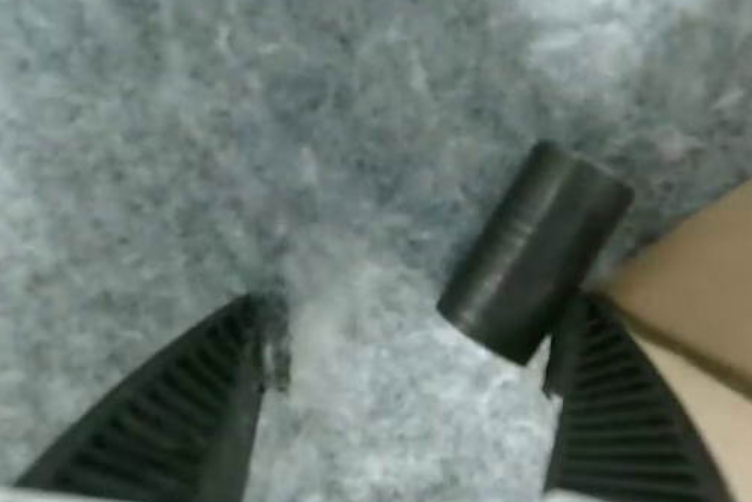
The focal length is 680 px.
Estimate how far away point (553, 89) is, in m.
0.116
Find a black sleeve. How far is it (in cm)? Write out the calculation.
Pixel: (536, 250)
Edge pixels: (478, 344), (588, 161)
Size in pixels = √((588 − 478)² + (344 − 161)²) = 214 px
Physical size ≈ 3.4 cm
Depth = focal length × physical size / size in pixels = 680 × 3.4 / 214 = 10.8 cm
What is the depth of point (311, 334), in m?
0.118
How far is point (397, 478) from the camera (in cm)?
12.2
